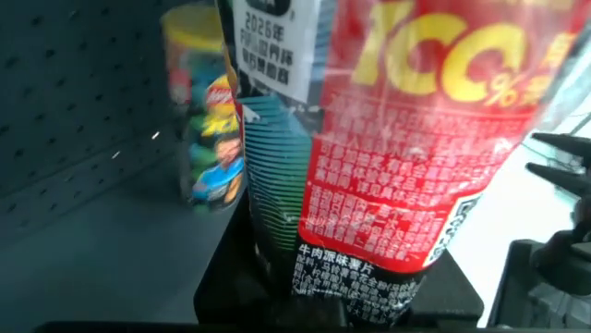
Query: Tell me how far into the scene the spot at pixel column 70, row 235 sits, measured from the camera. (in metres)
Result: Somewhere near 0.294 m.
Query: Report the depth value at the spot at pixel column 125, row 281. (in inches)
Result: The camera is 10.9 in from the spot at pixel column 125, row 281.
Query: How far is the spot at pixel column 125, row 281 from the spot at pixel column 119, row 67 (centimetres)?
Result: It's about 20.0 cm.
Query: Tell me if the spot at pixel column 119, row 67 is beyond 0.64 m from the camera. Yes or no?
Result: No
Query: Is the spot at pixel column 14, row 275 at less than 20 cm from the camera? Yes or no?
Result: No
